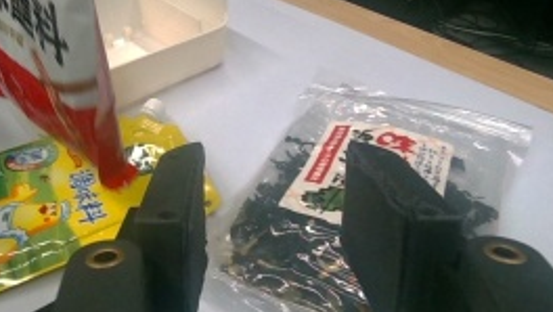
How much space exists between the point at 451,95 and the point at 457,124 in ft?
0.241

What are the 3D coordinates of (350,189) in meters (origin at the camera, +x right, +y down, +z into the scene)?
(0.015, 0.007, 0.098)

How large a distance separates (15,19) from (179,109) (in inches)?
9.19

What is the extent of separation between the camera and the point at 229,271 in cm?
28.5

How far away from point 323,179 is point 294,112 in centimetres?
11.7

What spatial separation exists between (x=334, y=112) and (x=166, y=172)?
0.328m

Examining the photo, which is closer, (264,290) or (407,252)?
(407,252)

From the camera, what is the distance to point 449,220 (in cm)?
7.4

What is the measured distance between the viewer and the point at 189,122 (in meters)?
0.419

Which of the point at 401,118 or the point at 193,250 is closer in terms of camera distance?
the point at 193,250

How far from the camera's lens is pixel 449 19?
1.962 m

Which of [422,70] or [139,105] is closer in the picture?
[139,105]

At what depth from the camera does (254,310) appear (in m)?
0.282

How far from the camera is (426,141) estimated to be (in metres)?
0.366

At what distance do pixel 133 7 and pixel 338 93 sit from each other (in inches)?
10.43

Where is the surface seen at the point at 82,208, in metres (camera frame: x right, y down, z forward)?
(-0.138, 0.037, 0.313)

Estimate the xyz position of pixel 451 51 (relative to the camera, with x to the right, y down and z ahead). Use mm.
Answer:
(203, -123, 549)

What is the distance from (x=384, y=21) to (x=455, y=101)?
0.205 m

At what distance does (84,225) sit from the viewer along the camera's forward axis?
30.4 cm

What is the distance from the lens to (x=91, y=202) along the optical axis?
31.9 cm

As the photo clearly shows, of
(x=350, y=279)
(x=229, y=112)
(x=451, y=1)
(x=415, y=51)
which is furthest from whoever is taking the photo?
(x=451, y=1)

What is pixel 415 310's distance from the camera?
8.0 cm

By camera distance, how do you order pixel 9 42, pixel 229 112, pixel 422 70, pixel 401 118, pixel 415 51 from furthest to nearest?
1. pixel 415 51
2. pixel 422 70
3. pixel 229 112
4. pixel 401 118
5. pixel 9 42
